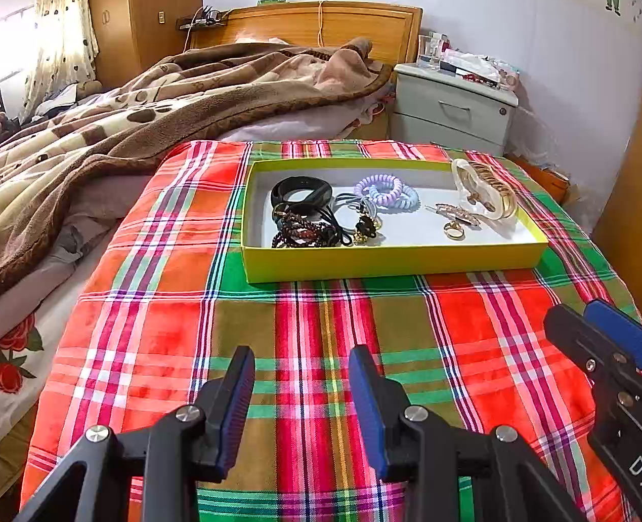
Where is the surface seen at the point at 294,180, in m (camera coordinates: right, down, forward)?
(-0.027, -0.086, 0.325)

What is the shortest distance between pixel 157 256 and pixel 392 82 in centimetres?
97.0

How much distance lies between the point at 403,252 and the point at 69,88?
2.559 metres

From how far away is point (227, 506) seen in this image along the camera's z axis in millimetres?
113

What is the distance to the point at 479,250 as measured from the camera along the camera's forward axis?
0.231m

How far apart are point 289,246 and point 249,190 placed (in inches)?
2.95

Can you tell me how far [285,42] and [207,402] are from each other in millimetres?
1694

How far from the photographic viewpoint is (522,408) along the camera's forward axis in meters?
0.157

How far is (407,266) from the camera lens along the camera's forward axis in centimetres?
23.4

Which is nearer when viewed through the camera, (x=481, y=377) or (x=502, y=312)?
(x=481, y=377)

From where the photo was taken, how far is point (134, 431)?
0.214ft

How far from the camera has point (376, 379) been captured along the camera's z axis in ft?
0.300

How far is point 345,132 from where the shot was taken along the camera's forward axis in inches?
31.00

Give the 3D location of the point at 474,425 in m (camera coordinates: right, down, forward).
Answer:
(0.094, 0.096, 0.151)

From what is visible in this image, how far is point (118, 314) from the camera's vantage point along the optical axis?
193 millimetres

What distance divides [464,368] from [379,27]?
1409 millimetres

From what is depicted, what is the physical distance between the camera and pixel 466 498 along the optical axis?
4.67 inches

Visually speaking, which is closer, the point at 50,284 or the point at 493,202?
the point at 493,202

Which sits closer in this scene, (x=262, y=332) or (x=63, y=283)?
(x=262, y=332)

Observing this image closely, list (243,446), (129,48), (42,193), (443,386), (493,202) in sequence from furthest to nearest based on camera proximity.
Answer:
(129,48), (42,193), (493,202), (443,386), (243,446)

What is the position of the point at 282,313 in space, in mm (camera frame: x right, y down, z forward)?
(-26, 36, 208)

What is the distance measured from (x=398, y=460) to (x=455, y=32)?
1.521 m

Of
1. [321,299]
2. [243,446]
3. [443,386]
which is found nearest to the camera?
[243,446]
